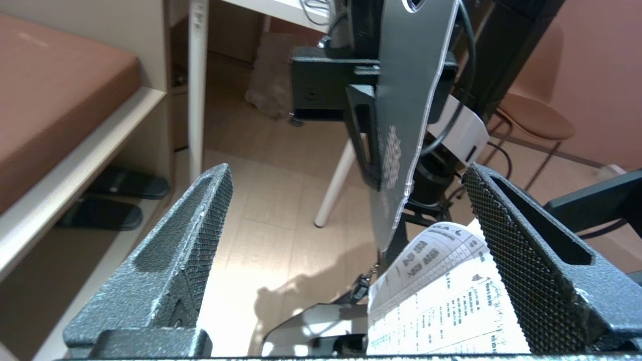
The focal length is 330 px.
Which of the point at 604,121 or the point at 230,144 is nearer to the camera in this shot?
the point at 230,144

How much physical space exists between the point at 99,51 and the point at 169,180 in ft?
1.445

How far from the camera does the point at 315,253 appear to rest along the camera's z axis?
115.7 centimetres

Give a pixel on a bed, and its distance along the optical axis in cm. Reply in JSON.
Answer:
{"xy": [54, 100], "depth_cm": 57.1}

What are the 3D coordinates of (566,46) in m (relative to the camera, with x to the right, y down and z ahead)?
(1.234, -0.713, 1.637)

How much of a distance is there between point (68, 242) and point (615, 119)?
8.913ft

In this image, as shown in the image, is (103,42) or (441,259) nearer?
(441,259)

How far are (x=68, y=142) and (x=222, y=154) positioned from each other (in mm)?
726

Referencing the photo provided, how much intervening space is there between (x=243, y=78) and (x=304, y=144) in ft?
1.785

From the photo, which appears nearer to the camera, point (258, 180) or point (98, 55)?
point (98, 55)

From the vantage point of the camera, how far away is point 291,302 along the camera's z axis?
100.1cm

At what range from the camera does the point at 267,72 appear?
1.547 m

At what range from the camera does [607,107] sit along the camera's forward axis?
1881 mm

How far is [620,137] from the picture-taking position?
6.645 ft

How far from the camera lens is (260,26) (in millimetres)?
1729

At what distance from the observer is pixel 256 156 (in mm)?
1377

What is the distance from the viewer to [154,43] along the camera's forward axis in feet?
2.474

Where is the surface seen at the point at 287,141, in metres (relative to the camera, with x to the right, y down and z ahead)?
(-0.167, -0.208, 1.511)
